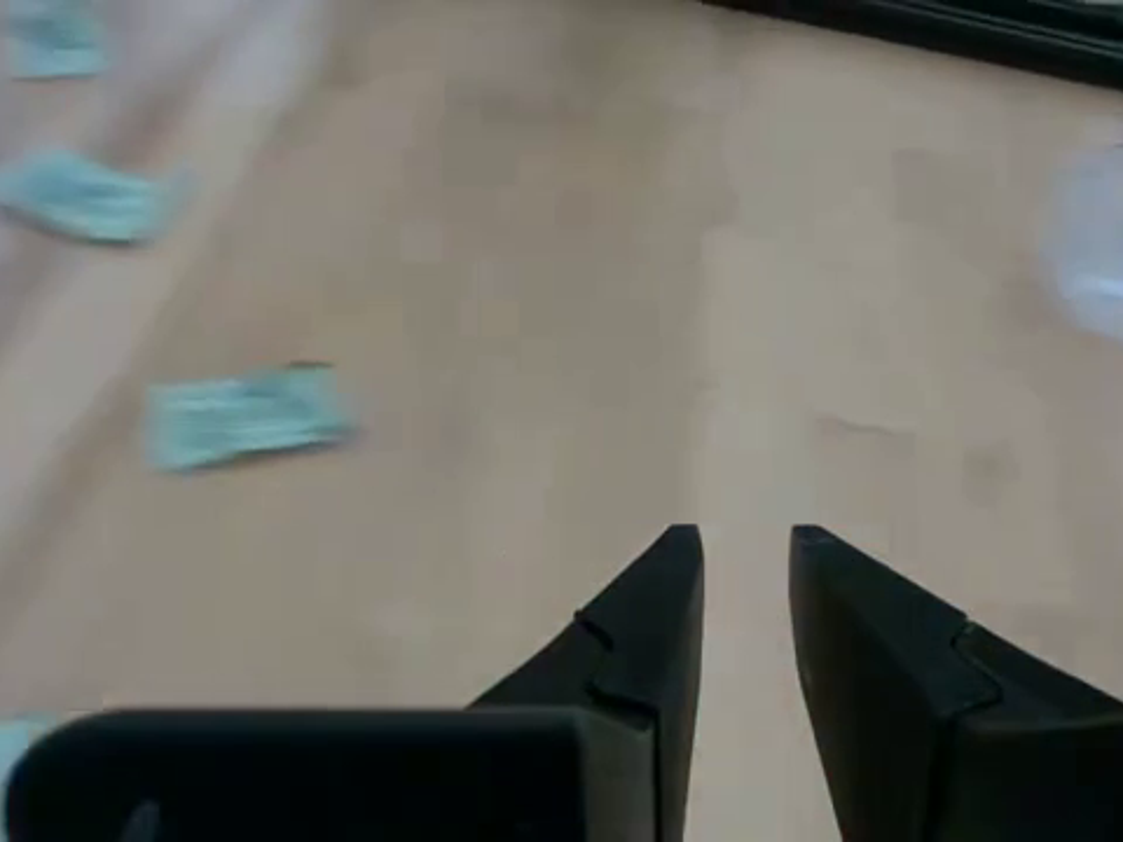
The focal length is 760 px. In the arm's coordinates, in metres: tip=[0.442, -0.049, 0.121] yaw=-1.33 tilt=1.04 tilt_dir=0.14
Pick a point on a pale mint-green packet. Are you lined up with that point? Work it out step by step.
Pale mint-green packet: pixel (85, 199)
Where the gripper would land if it went straight down: (634, 769)
Offset right in the picture: about -0.218 m
Offset up in the picture: about 0.193 m
Picture right, in the arm's axes = (cos(yaw), sin(yaw)) = (cos(-1.33), sin(-1.33)) = (0.238, -0.971)
Picture up, in the arm's axes = (-sin(yaw), cos(yaw)) = (0.971, 0.238)
Move = offset right * picture right + offset up * picture up = -0.218 * (0.238, -0.971) + 0.193 * (0.971, 0.238) = (0.136, 0.258) m
Target = tip + move = (0.442, -0.049) + (0.136, 0.258) = (0.578, 0.209) m
Length of the move = sqrt(0.136^2 + 0.258^2) = 0.292 m
Lined up (within 0.02 m)? 0.292 >= 0.02, so no
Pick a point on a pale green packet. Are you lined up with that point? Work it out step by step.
Pale green packet: pixel (221, 419)
Where the gripper would land if it went straight down: (634, 769)
Offset right in the picture: about -0.137 m
Offset up in the picture: about 0.099 m
Picture right, in the arm's axes = (cos(yaw), sin(yaw)) = (cos(-1.33), sin(-1.33)) = (0.238, -0.971)
Picture up, in the arm's axes = (-sin(yaw), cos(yaw)) = (0.971, 0.238)
Move = offset right * picture right + offset up * picture up = -0.137 * (0.238, -0.971) + 0.099 * (0.971, 0.238) = (0.064, 0.157) m
Target = tip + move = (0.442, -0.049) + (0.064, 0.157) = (0.506, 0.108) m
Length of the move = sqrt(0.064^2 + 0.157^2) = 0.170 m
Lined up (within 0.02 m)? 0.170 >= 0.02, so no
